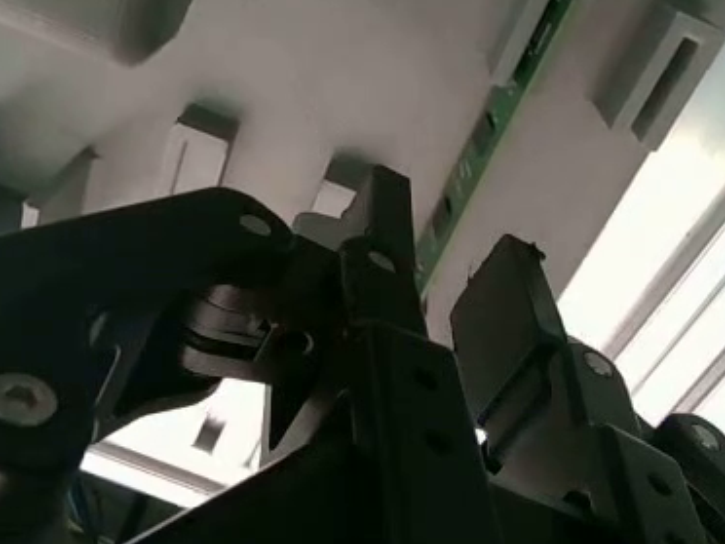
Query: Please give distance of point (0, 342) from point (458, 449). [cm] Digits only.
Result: 4.8
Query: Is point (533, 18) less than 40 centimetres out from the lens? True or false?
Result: true
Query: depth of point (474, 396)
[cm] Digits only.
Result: 13.7
